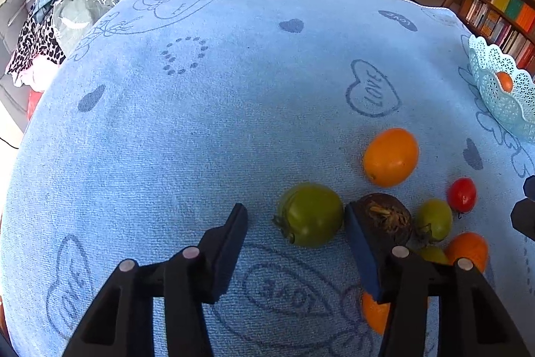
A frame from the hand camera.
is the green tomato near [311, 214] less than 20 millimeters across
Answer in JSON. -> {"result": false}
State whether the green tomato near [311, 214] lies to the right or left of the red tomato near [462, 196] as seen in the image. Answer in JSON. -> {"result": "left"}
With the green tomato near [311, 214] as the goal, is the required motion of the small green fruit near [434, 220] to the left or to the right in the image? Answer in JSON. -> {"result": "left"}
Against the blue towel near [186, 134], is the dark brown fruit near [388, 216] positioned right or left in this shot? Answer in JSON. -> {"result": "right"}
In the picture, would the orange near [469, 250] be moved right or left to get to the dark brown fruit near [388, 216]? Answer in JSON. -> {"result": "left"}
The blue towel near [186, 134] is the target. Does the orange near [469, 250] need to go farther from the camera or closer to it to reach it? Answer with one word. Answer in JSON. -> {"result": "farther"}
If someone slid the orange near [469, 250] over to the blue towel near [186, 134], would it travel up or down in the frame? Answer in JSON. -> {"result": "up"}
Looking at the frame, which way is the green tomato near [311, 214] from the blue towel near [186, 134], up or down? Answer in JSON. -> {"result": "down"}
